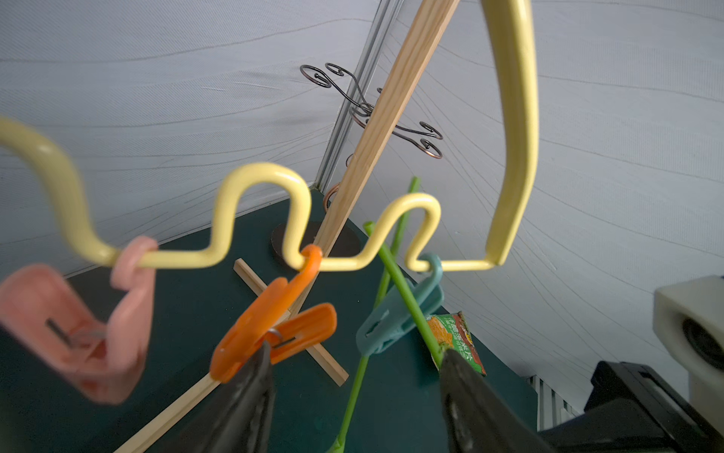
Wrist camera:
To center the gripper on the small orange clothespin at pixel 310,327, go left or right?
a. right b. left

b

